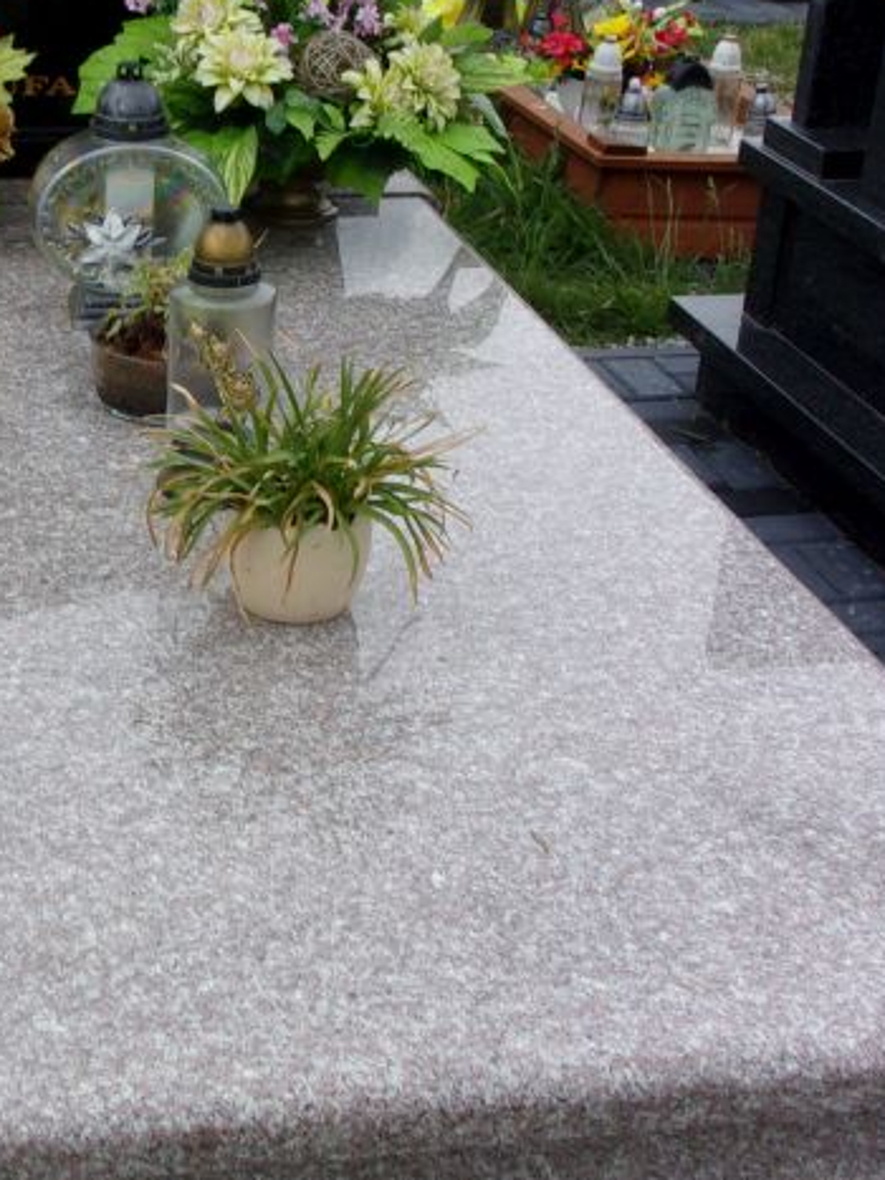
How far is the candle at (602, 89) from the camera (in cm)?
470.4
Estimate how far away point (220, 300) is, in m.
2.35
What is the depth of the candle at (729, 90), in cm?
475.6
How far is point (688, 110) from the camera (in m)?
4.56
